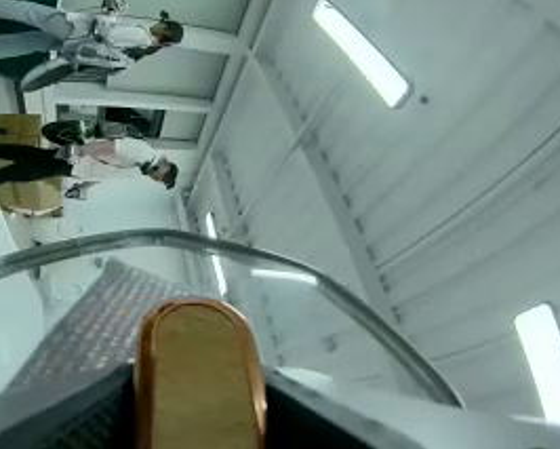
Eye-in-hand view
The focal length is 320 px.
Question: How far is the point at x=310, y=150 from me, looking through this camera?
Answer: 288 centimeters.

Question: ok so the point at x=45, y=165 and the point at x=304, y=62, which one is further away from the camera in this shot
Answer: The point at x=304, y=62.

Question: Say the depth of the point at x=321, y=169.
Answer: 278 centimeters.

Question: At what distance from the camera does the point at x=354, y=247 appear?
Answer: 246 centimeters.

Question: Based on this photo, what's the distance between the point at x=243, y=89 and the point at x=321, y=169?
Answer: 182 centimeters.

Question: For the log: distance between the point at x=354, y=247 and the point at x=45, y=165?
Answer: 250 centimeters.

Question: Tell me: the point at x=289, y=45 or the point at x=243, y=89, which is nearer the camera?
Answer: The point at x=289, y=45.

